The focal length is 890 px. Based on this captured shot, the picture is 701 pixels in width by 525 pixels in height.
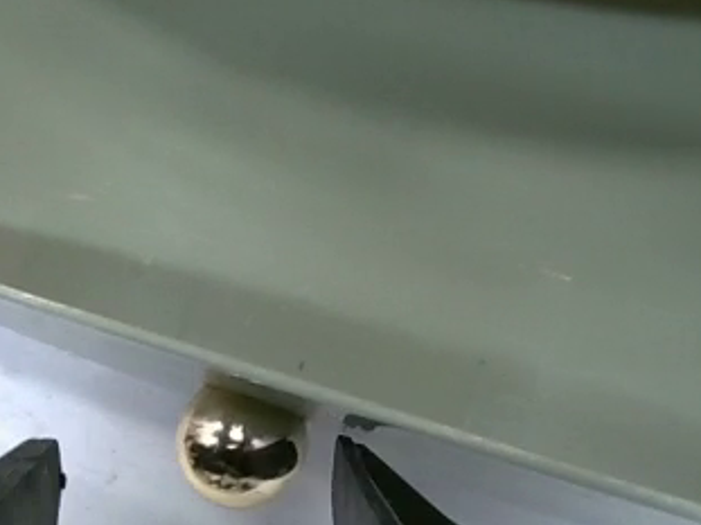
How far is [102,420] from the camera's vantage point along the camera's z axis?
0.710 ft

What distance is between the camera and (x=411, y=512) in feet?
0.36

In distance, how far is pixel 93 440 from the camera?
0.704ft

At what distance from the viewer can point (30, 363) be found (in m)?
0.22

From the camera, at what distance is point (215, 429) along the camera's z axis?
0.15 m

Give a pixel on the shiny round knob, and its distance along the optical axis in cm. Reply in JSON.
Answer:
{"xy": [237, 445], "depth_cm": 14.6}

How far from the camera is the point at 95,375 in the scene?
0.723 ft

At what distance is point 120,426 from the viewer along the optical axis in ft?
0.71

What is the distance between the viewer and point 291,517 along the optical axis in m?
0.20

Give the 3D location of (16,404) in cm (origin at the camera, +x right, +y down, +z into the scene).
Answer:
(-8.8, 3.7, 22.1)
